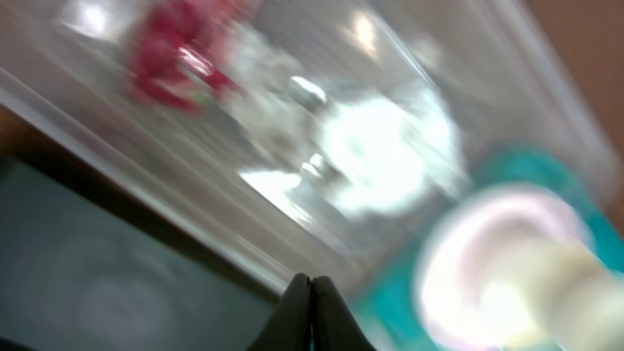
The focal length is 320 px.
Does the camera see the surface at column 484, row 327 at a greater distance than the surface at column 216, row 225? Answer yes or no. yes
From the camera's point of view, which is nearer: the surface at column 271, row 28 or the surface at column 190, row 298? the surface at column 271, row 28
Need depth of the surface at column 296, row 286 from the camera. about 84 mm
